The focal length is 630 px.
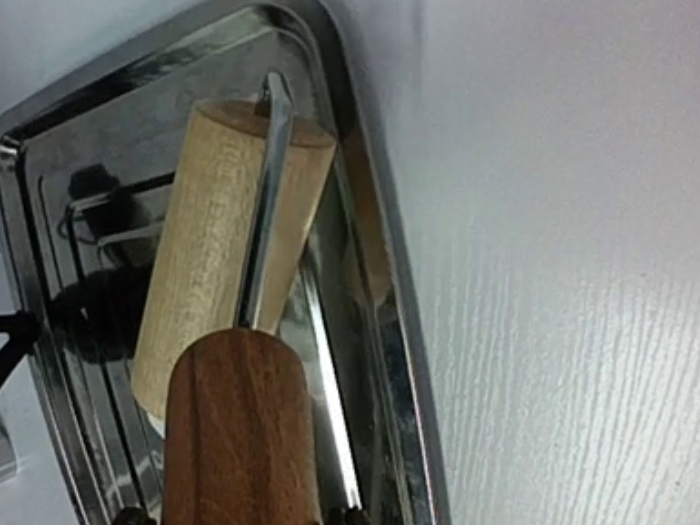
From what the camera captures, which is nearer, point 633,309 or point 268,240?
point 268,240

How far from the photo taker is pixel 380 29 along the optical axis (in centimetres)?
21.1

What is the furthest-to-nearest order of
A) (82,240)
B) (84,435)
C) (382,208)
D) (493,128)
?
(84,435), (82,240), (382,208), (493,128)

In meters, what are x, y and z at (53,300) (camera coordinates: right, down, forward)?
(-0.174, 0.025, 0.342)

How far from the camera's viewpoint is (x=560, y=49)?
7.23 inches

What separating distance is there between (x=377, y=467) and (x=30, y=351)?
245 mm

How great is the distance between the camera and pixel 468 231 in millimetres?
212

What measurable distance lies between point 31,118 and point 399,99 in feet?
0.74

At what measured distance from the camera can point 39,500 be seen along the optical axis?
16.48 inches

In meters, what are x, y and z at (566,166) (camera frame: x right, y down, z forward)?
(0.070, -0.030, 0.192)

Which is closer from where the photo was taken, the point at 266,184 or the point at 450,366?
the point at 266,184

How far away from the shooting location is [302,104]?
23.3cm

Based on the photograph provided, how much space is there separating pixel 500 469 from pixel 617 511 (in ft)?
0.15

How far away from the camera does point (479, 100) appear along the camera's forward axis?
201 mm

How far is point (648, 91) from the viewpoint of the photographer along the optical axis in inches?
6.82

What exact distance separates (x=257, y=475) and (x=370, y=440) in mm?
166

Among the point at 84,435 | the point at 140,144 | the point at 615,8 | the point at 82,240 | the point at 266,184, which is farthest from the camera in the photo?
the point at 84,435

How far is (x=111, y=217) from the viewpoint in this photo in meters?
0.30

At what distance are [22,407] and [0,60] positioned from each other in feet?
0.79

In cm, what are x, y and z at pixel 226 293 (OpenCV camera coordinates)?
(-3.2, 0.8, 16.0)

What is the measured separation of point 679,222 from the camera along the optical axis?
17.7cm

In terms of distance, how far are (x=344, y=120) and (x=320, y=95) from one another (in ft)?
0.05

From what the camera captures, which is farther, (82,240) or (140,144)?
(82,240)
